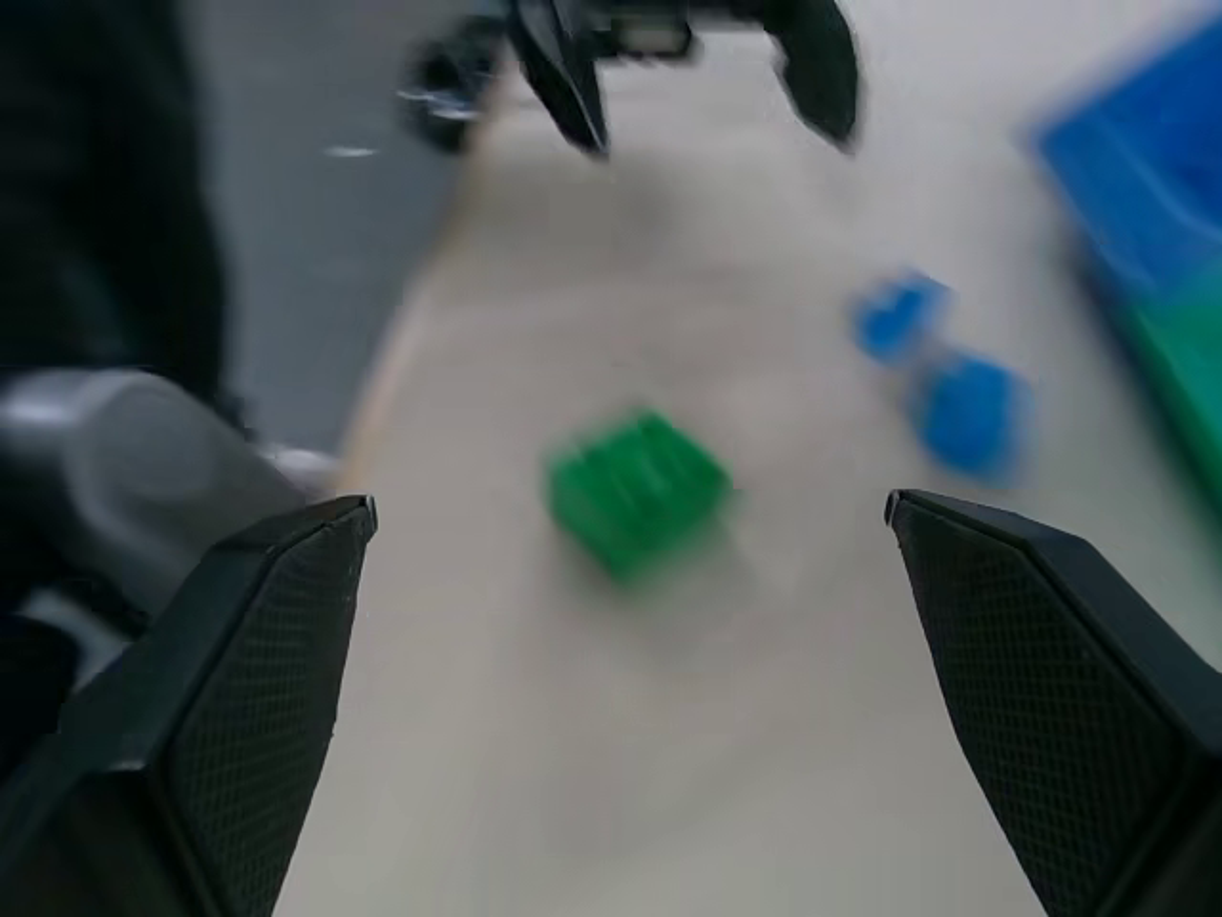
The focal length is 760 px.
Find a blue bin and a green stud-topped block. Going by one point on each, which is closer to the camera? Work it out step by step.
Blue bin: at (1135, 153), depth ≈ 24.4 cm
Green stud-topped block: at (634, 488), depth ≈ 18.2 cm
Compare the depths: 18.2 < 24.4
Closer: green stud-topped block
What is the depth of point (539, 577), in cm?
18.4
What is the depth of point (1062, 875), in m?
0.066
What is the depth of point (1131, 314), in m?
0.219
